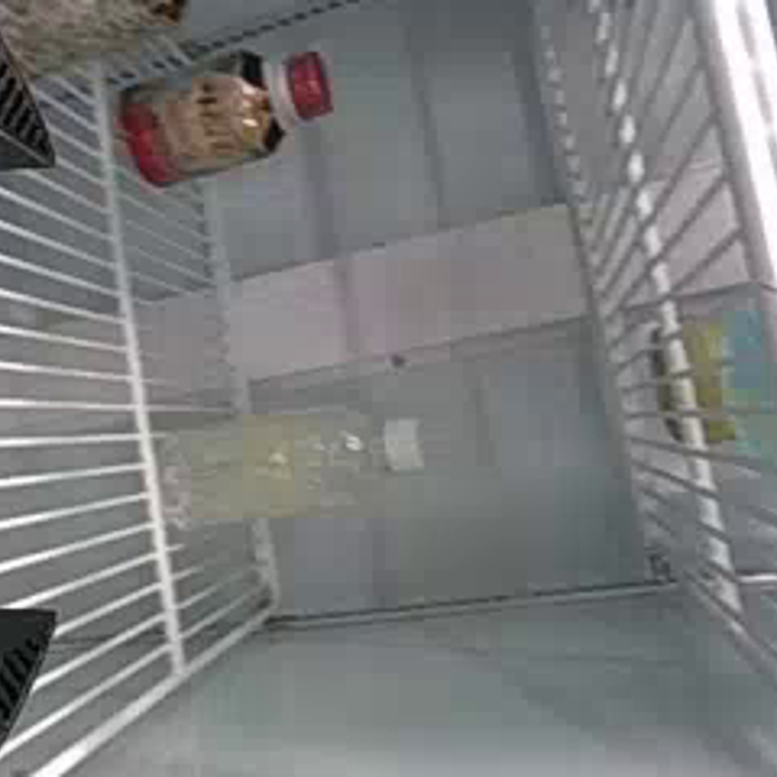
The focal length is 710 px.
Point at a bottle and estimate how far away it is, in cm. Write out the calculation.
Pixel: (208, 121)
Edge pixels: (131, 144), (328, 79)
Apparent span = sqrt((328 - 131)^2 + (144 - 79)^2) = 207 px
Physical span: about 12.6 cm
Depth = focal length * physical span / apparent span = 710 * 12.6 / 207 = 43.2 cm
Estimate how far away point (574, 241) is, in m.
0.50
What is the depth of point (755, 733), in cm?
25.2
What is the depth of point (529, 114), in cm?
53.4
